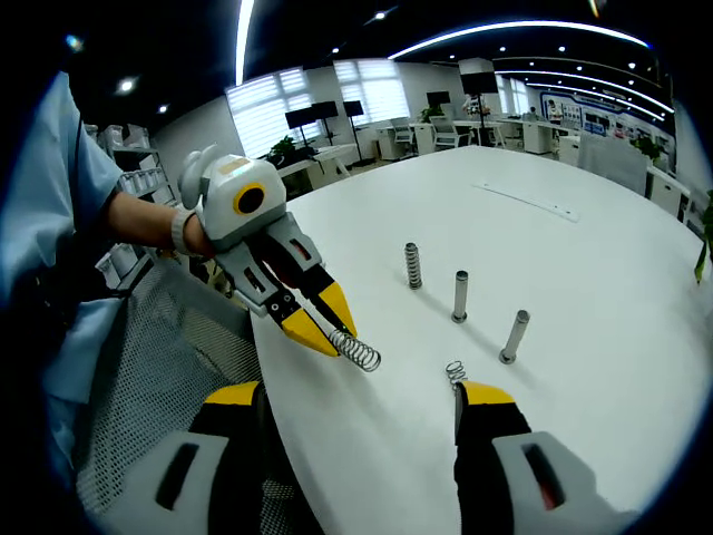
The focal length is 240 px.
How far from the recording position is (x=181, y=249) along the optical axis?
0.211 m

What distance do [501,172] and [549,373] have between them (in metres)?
0.660

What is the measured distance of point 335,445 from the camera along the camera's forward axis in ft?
0.523

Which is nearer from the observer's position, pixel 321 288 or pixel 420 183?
pixel 321 288

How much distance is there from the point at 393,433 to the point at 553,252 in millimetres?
333

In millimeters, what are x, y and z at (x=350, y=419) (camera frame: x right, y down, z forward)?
(-9, 125, 177)

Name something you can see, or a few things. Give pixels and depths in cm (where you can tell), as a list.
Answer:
- mesh chair seat (168, 368)
- loose spring (455, 371): 18.8 cm

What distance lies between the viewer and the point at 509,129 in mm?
3800

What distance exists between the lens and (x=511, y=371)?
0.170m

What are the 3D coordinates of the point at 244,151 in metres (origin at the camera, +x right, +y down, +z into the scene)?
(-2.088, -2.239, 3.415)

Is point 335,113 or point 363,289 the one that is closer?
point 363,289

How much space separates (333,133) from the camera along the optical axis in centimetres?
391.4

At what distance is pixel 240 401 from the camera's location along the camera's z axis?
0.076 meters

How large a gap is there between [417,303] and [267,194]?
0.650 feet

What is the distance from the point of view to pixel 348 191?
2.286 feet

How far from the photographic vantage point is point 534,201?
405 mm

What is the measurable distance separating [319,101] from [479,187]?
4.419 m

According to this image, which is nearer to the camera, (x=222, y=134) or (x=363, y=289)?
(x=363, y=289)
